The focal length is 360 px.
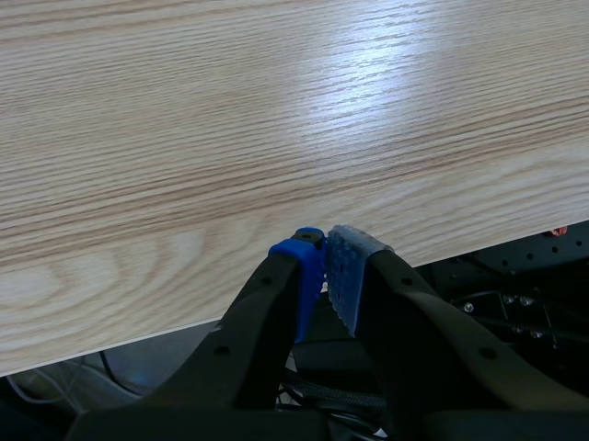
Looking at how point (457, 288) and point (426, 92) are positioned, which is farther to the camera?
point (457, 288)

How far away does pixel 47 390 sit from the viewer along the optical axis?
757 millimetres

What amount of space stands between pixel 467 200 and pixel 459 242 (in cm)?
1.8

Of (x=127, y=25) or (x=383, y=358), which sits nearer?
(x=383, y=358)

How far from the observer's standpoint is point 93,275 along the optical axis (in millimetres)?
131

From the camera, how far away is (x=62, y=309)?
0.128 m

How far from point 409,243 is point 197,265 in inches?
3.27

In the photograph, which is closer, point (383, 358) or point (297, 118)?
point (383, 358)

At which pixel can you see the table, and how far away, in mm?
[277, 110], 147 mm

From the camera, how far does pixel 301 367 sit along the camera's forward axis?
13.44 inches

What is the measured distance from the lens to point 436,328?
0.073m

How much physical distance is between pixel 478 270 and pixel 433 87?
263mm

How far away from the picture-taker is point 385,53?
15.5cm

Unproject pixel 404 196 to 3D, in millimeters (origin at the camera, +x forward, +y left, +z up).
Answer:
(147, -43, 13)

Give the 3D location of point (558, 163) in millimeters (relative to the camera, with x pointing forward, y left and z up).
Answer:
(156, -114, 28)

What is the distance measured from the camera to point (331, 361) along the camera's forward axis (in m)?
0.335

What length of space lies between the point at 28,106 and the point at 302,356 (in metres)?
0.284

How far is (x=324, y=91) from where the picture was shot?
0.150 metres
